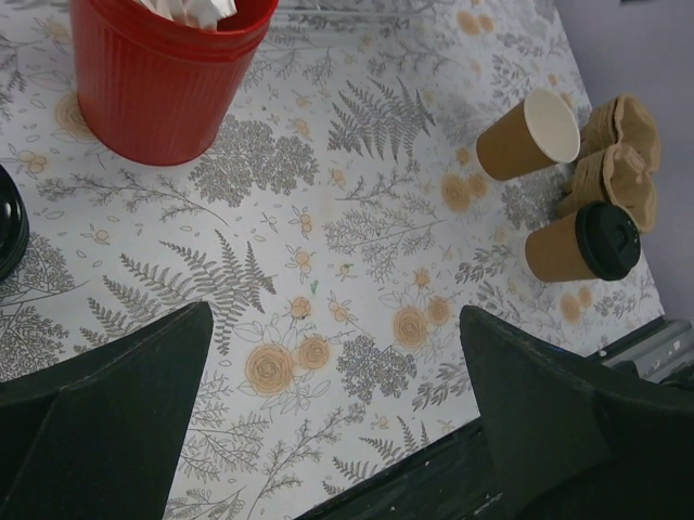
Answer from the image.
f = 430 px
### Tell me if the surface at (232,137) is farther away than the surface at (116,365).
Yes.

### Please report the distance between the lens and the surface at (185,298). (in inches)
12.7

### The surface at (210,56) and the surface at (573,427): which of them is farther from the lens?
surface at (210,56)

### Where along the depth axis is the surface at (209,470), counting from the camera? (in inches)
11.9

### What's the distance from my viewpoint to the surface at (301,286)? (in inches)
14.6

